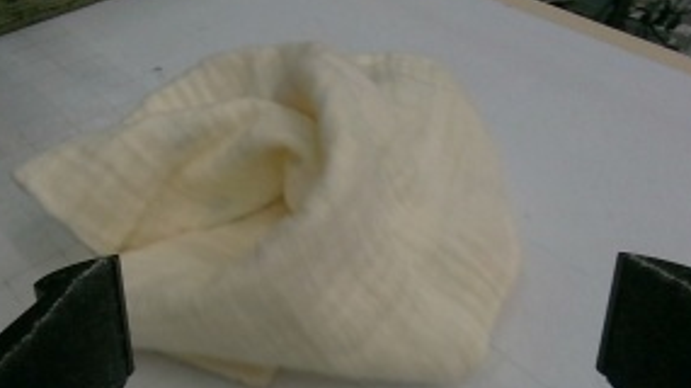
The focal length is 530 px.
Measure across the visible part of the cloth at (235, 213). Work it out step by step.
Real size ~ 17.3 cm
Opposite edges: (54, 213), (507, 213)
Apparent size = 507 - 54 = 453 px
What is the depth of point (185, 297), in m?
0.161
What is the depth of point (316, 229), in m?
0.146
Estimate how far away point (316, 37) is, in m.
0.350
